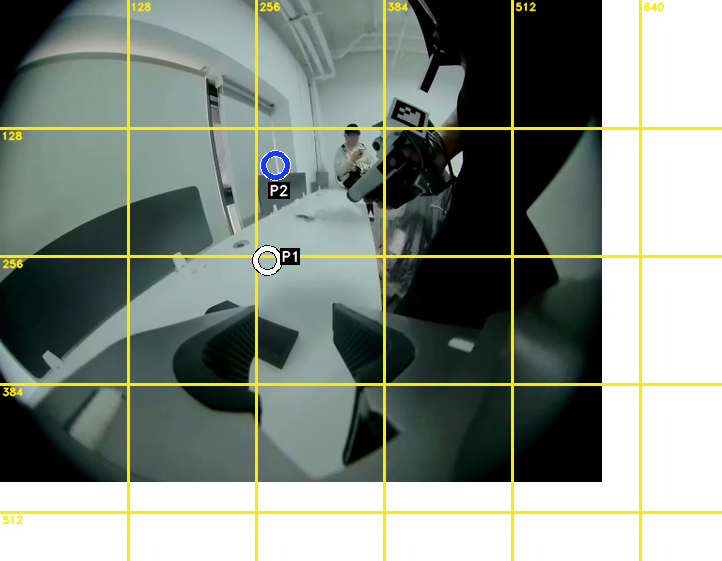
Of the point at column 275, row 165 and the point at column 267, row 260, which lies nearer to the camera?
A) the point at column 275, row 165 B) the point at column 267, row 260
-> B
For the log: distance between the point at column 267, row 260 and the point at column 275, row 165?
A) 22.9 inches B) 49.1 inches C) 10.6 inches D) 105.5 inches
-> B
